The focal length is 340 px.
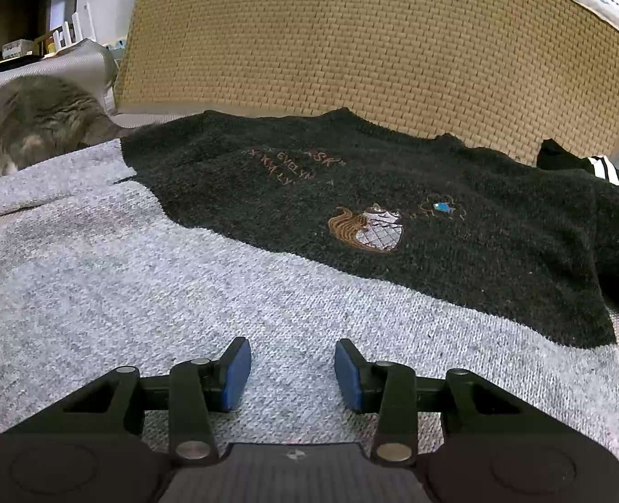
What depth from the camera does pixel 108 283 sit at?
0.17 meters

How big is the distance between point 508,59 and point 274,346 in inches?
21.08

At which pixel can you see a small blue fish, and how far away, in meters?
(443, 208), 0.288 meters

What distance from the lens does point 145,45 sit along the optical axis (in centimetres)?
58.4

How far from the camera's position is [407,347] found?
0.15m

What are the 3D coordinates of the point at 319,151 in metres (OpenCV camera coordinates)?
(0.012, -0.110, 0.365)

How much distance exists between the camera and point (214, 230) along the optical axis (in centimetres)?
23.5

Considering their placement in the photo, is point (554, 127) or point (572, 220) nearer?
point (572, 220)

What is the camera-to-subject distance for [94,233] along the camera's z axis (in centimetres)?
19.9

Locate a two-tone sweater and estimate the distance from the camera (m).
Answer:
(247,277), 0.193 m

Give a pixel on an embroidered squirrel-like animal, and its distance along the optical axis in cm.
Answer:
(367, 229), 26.2 cm

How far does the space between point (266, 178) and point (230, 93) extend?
36.0cm

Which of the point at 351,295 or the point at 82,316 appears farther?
the point at 351,295

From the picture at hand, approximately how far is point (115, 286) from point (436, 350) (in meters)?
0.17

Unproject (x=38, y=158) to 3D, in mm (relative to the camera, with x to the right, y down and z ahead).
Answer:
(-324, -119, 306)

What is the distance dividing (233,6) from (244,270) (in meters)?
0.58

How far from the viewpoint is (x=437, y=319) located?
0.17 metres

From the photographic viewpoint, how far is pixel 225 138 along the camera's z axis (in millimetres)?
323

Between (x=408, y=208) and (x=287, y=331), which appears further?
(x=408, y=208)

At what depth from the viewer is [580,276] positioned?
0.20m
